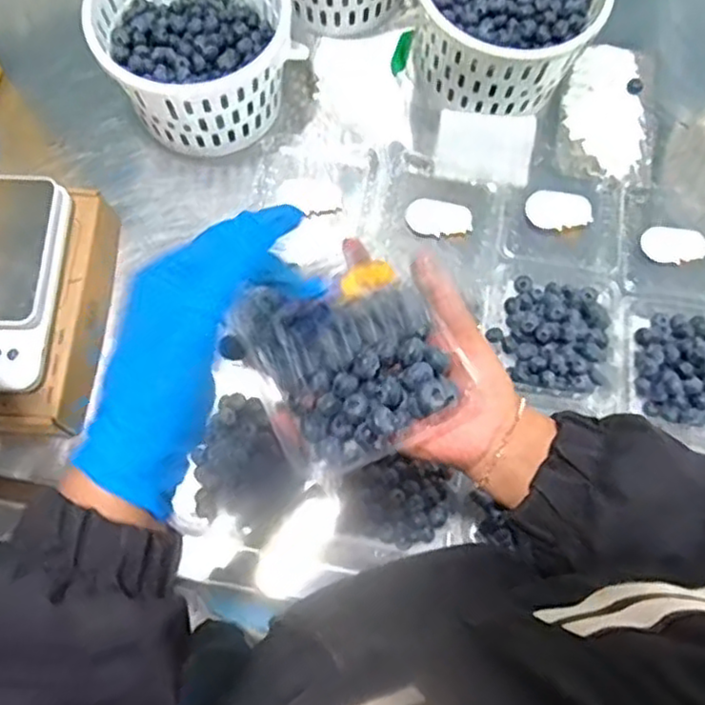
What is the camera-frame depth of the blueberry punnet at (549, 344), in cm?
61.6
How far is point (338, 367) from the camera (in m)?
0.348
